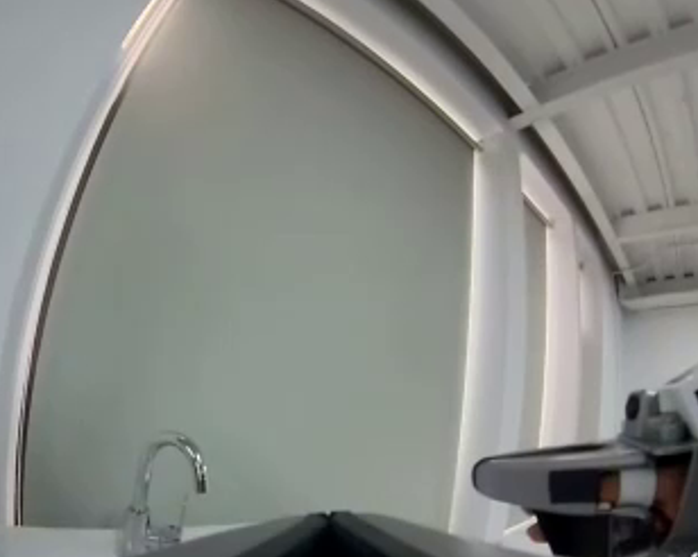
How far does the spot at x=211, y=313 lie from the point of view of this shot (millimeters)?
about 788 mm
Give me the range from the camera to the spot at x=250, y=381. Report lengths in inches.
about 32 in
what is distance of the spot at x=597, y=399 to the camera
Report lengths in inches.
about 87 in
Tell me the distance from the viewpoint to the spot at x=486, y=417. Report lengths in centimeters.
about 135 cm
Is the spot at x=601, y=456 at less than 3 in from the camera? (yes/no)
no
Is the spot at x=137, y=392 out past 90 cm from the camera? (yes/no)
no
